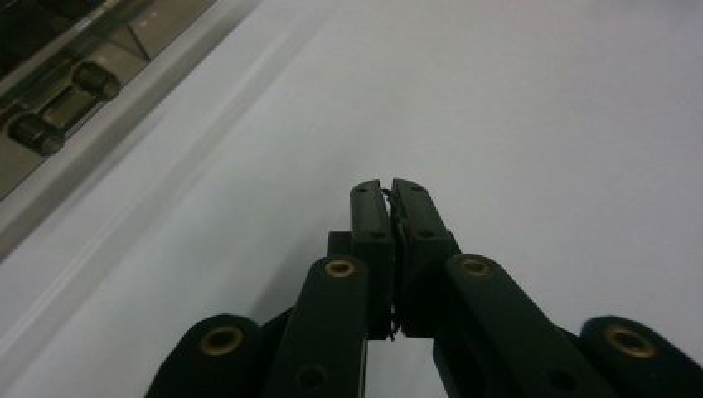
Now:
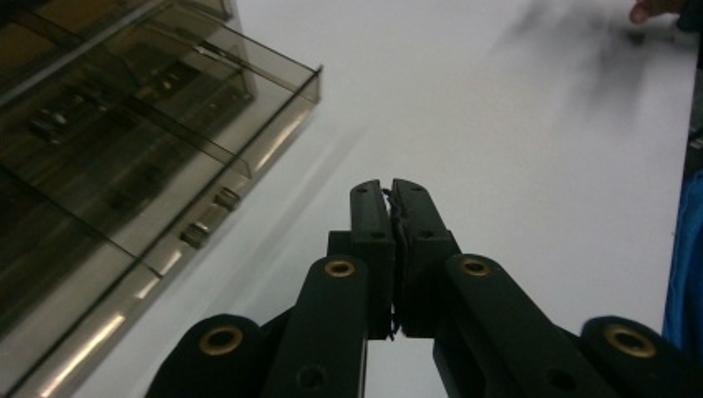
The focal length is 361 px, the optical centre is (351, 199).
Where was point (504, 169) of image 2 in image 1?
[520, 61]
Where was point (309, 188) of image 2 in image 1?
[250, 87]
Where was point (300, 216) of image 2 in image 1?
[237, 124]
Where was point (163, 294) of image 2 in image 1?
[36, 232]
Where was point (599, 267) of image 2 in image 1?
[650, 186]
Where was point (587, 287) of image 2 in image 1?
[634, 212]
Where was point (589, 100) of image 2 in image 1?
out of view
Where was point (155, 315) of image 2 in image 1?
[21, 261]
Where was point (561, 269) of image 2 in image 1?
[597, 189]
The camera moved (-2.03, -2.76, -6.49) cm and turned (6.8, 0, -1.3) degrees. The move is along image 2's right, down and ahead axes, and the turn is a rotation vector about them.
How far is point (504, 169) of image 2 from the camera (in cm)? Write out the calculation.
Same point in image 1: (520, 61)
Lens distortion: small
Without the rotation = (520, 61) rotated by (-6.8, 0, 1.3) degrees = (516, 112)
Disparity in y = 112 - 169 = -57 px
Pixels from centre = 112 - 199 = -87 px
Depth = (focal length * move down - pixels from centre * move ahead) / disparity = (361 * (-2.76) - (-87) * (-6.49)) / (-57) = (-996.36 - 564.63) / (-57) = -1560.99 / (-57) = 27.4 cm
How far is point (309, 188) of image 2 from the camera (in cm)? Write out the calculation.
Same point in image 1: (250, 87)
Lens distortion: small
Without the rotation = (250, 87) rotated by (-6.8, 0, 1.3) degrees = (255, 130)
Disparity in y = 130 - 188 = -58 px
Pixels from centre = 130 - 199 = -69 px
Depth = (focal length * move down - pixels from centre * move ahead) / disparity = (361 * (-2.76) - (-69) * (-6.49)) / (-58) = (-996.36 - 447.81) / (-58) = -1444.17 / (-58) = 24.9 cm
